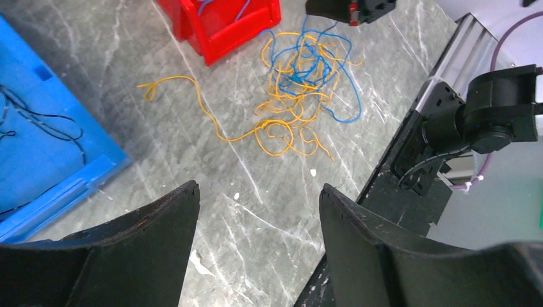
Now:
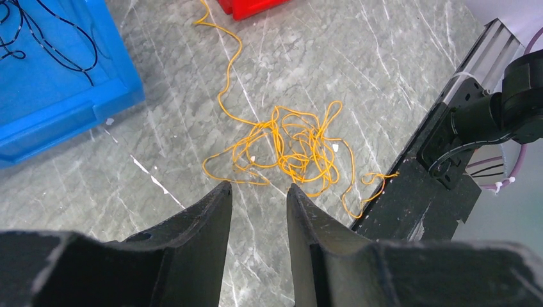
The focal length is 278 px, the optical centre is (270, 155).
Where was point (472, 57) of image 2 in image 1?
[445, 58]
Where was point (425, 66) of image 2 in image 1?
[397, 76]
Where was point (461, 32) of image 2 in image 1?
[433, 34]
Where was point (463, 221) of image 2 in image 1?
[435, 223]
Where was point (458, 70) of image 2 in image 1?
[431, 73]
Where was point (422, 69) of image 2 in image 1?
[394, 79]
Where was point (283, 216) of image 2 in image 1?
[269, 243]
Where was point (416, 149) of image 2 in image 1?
[390, 162]
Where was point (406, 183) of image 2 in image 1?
[381, 195]
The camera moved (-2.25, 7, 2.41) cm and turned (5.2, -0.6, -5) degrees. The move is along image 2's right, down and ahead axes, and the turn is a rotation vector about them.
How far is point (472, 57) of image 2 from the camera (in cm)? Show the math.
Same point in image 1: (445, 58)
Lens distortion: small
Without the rotation = (445, 58) rotated by (-5.2, 0.6, 5) degrees = (451, 100)
Disparity in y = 100 - 57 = 43 px
Pixels from centre = 100 - 155 = -55 px
Depth = (focal length * move down - pixels from centre * move ahead) / disparity = (278 * 7 - (-55) * 2.41) / 43 = (1946 - (-132.55)) / 43 = 2078.55 / 43 = 48.3 cm
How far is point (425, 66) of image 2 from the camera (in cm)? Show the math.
Same point in image 1: (397, 76)
Lens distortion: small
Without the rotation = (397, 76) rotated by (-5.2, 0.6, 5) degrees = (403, 114)
Disparity in y = 114 - 66 = 48 px
Pixels from centre = 114 - 155 = -41 px
Depth = (focal length * move down - pixels from centre * move ahead) / disparity = (278 * 7 - (-41) * 2.41) / 48 = (1946 - (-98.81)) / 48 = 2044.81 / 48 = 42.6 cm
